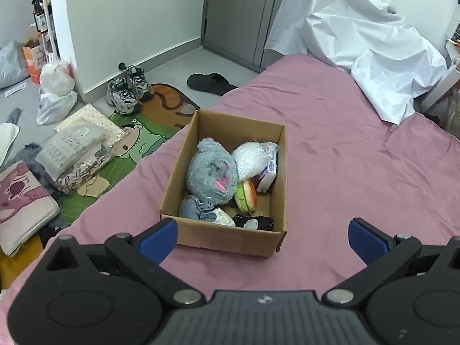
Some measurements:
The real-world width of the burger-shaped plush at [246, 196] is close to 3.4 cm.
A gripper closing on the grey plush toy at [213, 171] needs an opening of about 7.6 cm.
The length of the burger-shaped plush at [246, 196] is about 5.0 cm.
